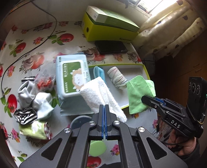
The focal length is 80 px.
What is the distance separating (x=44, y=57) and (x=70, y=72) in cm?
16.0

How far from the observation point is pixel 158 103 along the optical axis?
0.135 metres

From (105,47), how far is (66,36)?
185mm

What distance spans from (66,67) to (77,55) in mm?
52

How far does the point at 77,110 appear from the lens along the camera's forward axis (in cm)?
19.7

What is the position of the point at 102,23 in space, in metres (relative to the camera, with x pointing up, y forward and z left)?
(0.238, 0.231, 0.001)

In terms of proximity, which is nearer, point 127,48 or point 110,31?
point 110,31

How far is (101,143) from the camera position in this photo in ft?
0.537

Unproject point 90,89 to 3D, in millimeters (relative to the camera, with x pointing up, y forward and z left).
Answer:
(-5, 130, 21)

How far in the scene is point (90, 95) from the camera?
0.130 meters

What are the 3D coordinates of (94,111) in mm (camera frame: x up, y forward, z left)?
(-43, 133, 15)

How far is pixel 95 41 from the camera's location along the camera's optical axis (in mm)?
316

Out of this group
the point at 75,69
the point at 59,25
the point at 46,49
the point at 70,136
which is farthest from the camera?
the point at 59,25

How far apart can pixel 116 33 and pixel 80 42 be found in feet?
0.566

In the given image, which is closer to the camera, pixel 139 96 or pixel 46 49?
pixel 139 96

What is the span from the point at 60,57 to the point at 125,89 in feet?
0.833

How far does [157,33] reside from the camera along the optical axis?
30.7 centimetres

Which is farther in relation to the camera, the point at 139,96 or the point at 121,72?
the point at 121,72

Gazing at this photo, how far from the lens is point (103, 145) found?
0.163 meters

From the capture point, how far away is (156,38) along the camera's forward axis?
0.349m

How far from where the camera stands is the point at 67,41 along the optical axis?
27.6 cm

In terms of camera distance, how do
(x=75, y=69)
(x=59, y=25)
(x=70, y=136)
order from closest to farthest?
(x=70, y=136) < (x=75, y=69) < (x=59, y=25)

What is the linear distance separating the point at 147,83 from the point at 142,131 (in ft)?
0.413
